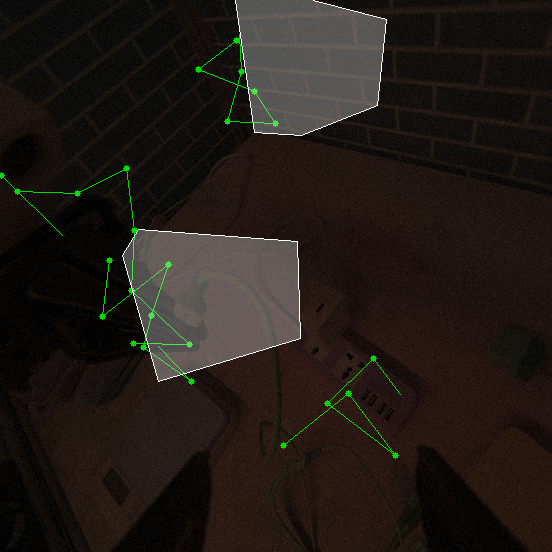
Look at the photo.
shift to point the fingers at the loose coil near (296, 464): 0.011 m to the left / 0.245 m down
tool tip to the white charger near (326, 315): 0.265 m
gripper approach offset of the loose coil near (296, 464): 0.173 m
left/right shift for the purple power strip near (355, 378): 0.058 m to the right
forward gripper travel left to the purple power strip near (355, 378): 0.221 m
